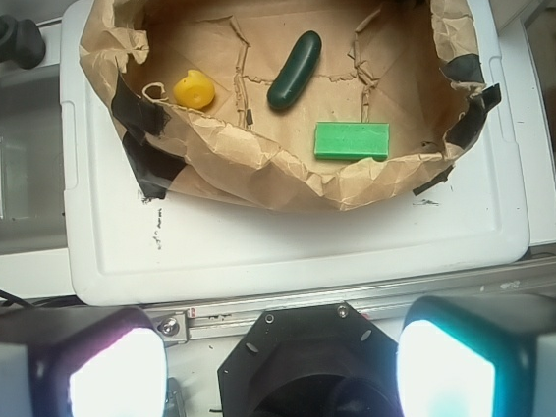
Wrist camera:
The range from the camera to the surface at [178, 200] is 0.316 metres.
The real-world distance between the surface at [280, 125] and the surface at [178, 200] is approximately 0.124 metres.
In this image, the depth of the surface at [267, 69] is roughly 0.316 metres.
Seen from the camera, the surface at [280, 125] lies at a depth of 0.310 metres.
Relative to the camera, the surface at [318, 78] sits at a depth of 0.315 metres.
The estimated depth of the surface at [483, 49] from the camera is 0.326 metres.
